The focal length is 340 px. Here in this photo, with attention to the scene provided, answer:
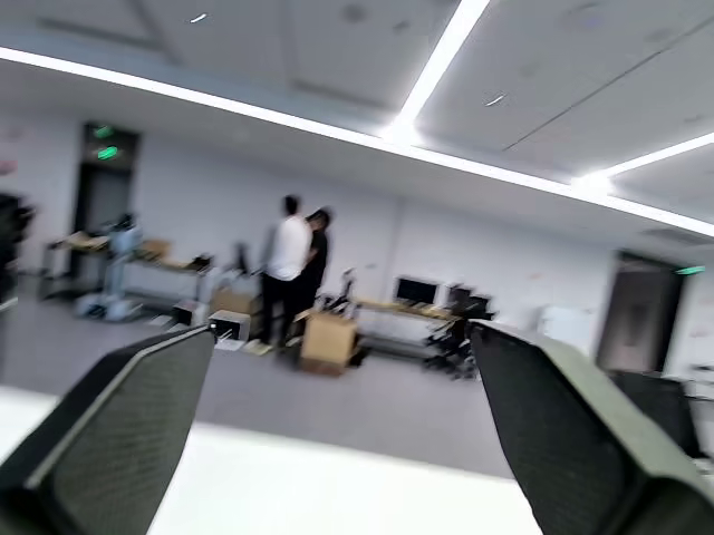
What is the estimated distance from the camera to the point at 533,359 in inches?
2.75

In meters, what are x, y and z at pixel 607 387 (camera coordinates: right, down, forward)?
(0.046, 0.017, 0.061)

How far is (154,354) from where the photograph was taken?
69 millimetres

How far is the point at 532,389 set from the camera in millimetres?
70

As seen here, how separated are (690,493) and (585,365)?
0.082 ft

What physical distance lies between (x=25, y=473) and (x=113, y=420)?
0.014m

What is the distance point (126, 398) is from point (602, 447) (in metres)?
0.081

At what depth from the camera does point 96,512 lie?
0.179 feet

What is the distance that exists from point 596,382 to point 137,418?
0.281 feet

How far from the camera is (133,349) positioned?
0.225 feet

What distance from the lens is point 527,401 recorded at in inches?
2.82

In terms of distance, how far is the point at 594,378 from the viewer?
0.063 meters

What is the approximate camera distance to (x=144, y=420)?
0.218 ft

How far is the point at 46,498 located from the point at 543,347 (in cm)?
8.6

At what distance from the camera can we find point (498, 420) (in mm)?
84

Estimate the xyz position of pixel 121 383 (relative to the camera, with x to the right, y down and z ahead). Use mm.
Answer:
(-41, 16, 60)

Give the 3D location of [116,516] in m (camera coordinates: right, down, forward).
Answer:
(-0.042, 0.040, 0.059)

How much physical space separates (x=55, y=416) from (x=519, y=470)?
8.9cm
